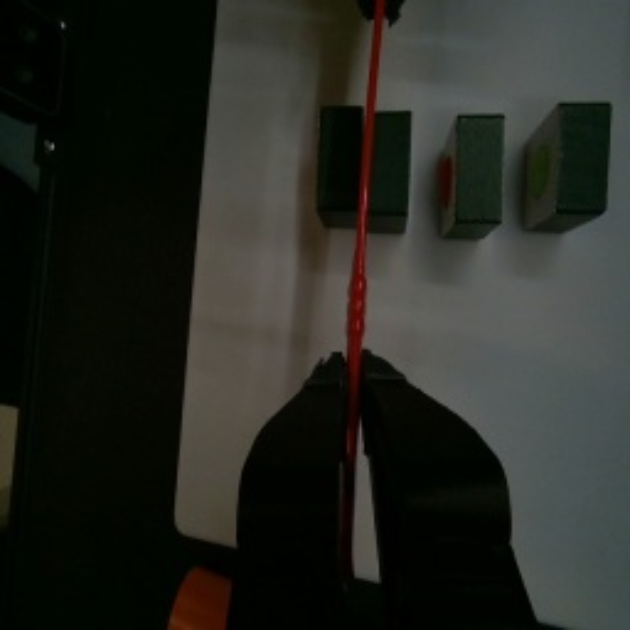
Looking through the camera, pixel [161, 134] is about 9.4 inches away.
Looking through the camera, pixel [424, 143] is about 8.6 inches away.
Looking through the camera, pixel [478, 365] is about 8.4 inches away.
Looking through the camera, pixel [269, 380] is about 8.9 inches away.
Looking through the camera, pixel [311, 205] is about 8.9 inches away.
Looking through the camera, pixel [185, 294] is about 9.2 inches away.
